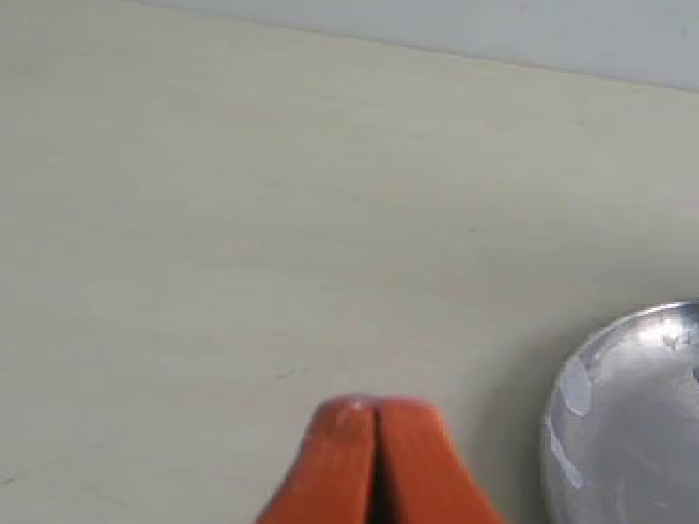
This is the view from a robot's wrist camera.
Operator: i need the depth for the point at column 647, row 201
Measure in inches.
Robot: 20.8 in
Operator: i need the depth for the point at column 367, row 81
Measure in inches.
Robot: 23.8 in
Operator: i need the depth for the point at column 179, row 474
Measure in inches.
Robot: 13.0 in
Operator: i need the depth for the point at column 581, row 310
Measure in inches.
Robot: 17.2 in
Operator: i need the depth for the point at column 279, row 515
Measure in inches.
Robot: 3.5 in
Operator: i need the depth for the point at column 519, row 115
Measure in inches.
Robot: 23.5 in
